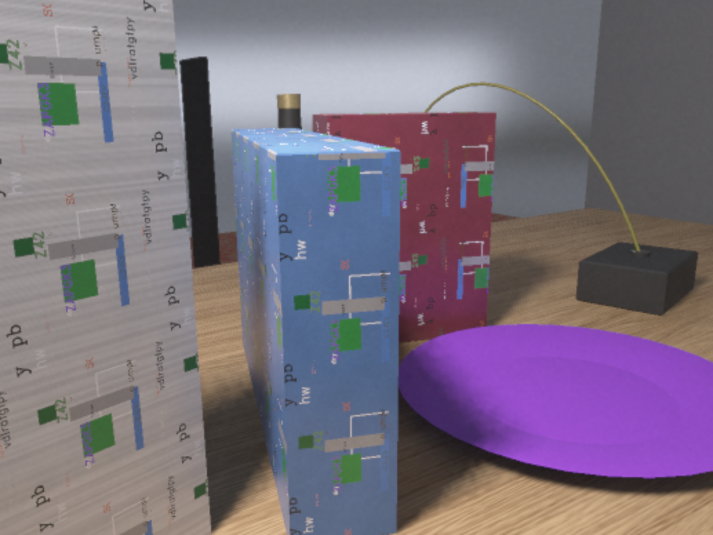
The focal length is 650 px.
What's the depth to the plate at pixel (586, 400)? Give it in centimeters. Round it. Leave out the unit.
48

whats closer to the camera the box at pixel (322, 324) or the spot at (690, 241)
box at pixel (322, 324)

Estimate the real-world distance between the box at pixel (322, 324) and the spot at (37, 509). Give it in centimeters. Round it. Leave out the unit.
14

Does the camera see the spot at (458, 116) from a shorter distance than the spot at (109, 229)? Reply YES or NO.
NO

Report the depth value at the spot at (266, 279). Give it in centimeters. Round it. Leave out the unit.
35

The spot at (37, 509) is how far from the camera? Give it in centimeters. Round it. Leave out the unit.
26

